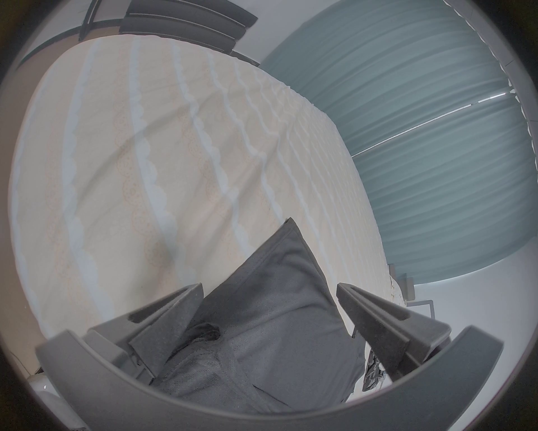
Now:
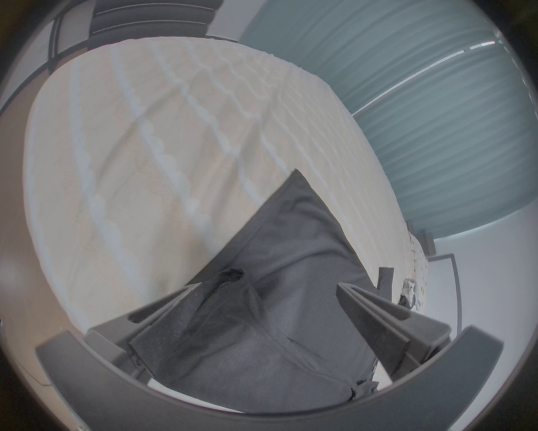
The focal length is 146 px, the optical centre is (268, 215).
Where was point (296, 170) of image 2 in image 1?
[290, 219]
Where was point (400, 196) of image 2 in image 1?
[386, 240]
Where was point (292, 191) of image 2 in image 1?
[284, 242]
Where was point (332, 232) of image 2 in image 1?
[316, 284]
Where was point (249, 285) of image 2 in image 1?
[224, 339]
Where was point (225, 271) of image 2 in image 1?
[201, 325]
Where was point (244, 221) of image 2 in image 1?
[229, 272]
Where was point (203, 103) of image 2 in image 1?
[210, 131]
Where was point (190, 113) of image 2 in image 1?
[193, 140]
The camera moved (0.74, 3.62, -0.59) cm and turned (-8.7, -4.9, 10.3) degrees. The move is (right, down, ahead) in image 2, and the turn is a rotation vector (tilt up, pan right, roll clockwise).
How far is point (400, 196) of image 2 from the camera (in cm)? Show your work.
Same point in image 1: (386, 240)
Lens distortion: too large to triangulate
Estimated depth ≈ 123.7 cm
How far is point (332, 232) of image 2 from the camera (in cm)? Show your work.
Same point in image 1: (316, 284)
Lens distortion: too large to triangulate
Estimated depth ≈ 23.8 cm
